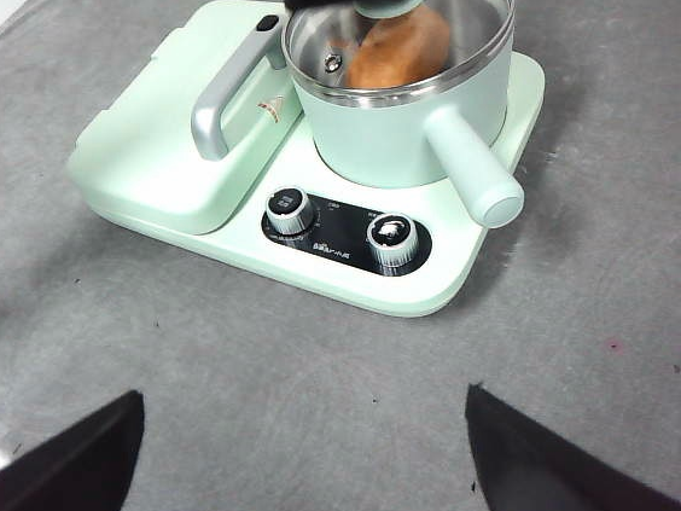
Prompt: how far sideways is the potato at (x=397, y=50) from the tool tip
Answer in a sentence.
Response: That's 6.3 centimeters to the right.

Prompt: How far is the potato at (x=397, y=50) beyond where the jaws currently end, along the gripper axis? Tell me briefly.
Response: Around 29.6 centimeters to go.

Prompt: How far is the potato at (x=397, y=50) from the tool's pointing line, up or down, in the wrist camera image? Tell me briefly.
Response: 8.1 centimeters up relative to the gripper axis.

